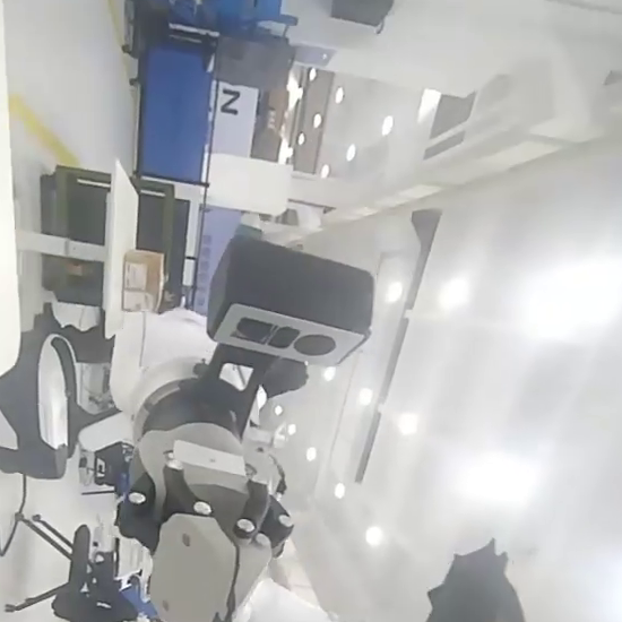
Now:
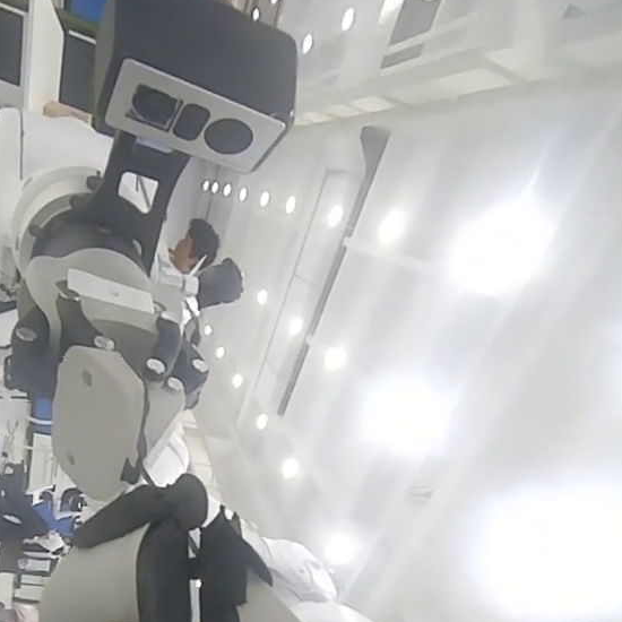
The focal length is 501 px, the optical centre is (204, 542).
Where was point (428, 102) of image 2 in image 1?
[475, 180]
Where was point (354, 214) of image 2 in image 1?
[413, 288]
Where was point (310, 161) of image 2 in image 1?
[363, 247]
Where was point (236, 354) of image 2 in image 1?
[308, 429]
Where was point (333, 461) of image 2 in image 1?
[419, 525]
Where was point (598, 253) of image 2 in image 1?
out of view
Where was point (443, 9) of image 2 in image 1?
[480, 100]
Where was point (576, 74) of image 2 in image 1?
out of view
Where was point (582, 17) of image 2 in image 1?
out of view
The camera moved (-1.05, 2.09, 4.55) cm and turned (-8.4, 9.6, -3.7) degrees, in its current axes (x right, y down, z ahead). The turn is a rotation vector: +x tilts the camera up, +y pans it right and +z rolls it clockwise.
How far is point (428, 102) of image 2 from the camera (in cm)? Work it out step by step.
Same point in image 1: (475, 180)
Lens distortion: small
Without the rotation = (475, 180) rotated by (8.4, -9.6, 3.7) degrees = (425, 109)
Disparity in y = 109 - 102 = 7 px, too small to triangulate
Depth by eye ≈ 520.8 cm
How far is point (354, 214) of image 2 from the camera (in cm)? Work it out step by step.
Same point in image 1: (413, 288)
Lens distortion: small
Without the rotation = (413, 288) rotated by (8.4, -9.6, 3.7) degrees = (352, 219)
Disparity in y = 219 - 214 = 5 px, too small to triangulate
Depth by eye ≈ 592.3 cm
